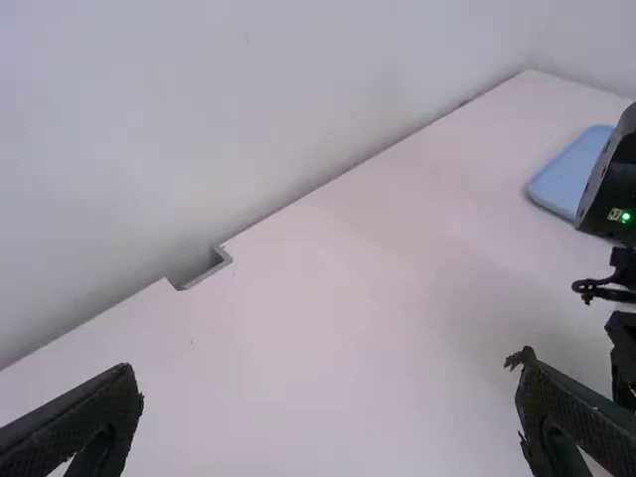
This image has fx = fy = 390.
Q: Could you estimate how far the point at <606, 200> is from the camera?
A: 7.5 inches.
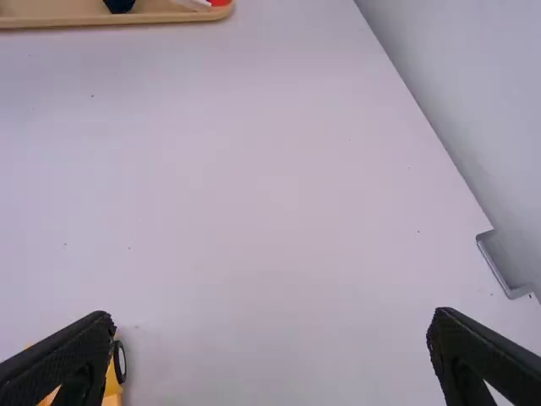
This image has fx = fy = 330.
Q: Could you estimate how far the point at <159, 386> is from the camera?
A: 8.7 inches.
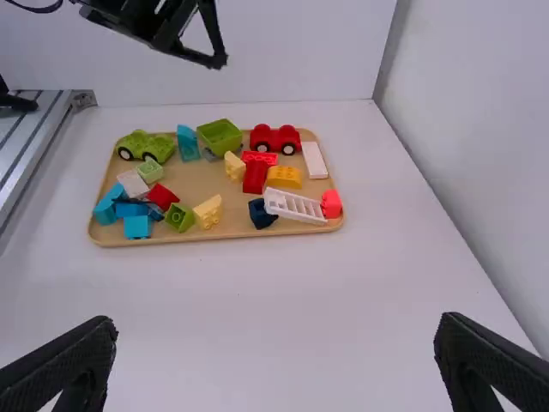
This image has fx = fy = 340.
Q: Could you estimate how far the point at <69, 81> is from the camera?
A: 26.8 inches.
